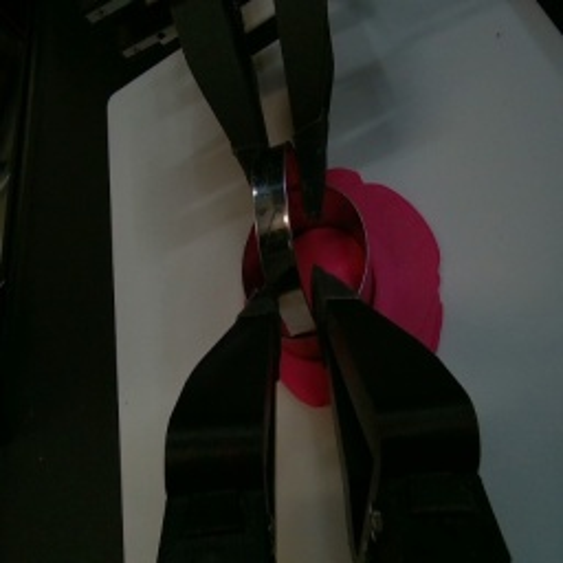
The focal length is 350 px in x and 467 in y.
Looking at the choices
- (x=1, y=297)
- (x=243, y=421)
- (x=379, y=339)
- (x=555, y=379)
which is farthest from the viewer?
(x=1, y=297)

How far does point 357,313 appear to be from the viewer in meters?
0.114

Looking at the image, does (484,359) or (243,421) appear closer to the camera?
(243,421)

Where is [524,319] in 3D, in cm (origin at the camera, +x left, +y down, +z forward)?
(-11.6, 1.4, 16.2)

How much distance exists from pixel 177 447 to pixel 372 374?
4.8cm

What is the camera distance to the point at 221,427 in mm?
73

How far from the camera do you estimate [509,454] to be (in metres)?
0.153

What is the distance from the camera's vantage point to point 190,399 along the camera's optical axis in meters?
0.080

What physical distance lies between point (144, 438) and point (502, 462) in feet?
0.626

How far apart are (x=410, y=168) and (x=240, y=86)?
0.100 metres

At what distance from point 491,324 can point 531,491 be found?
56 millimetres

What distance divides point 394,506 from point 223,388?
43 mm

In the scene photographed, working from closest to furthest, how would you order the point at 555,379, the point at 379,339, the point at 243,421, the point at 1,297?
the point at 243,421
the point at 379,339
the point at 555,379
the point at 1,297

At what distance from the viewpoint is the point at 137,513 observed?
0.199 meters

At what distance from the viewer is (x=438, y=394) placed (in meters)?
0.077

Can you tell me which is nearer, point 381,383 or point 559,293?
point 381,383

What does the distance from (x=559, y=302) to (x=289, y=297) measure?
0.132m

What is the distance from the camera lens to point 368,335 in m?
0.106

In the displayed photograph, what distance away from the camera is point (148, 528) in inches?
7.69

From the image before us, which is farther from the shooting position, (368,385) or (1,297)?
(1,297)

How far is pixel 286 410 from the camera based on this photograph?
17.8cm

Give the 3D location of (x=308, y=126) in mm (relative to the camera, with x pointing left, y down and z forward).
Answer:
(-12, -52, 155)

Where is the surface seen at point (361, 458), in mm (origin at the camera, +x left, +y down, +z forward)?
(-25, 41, 107)
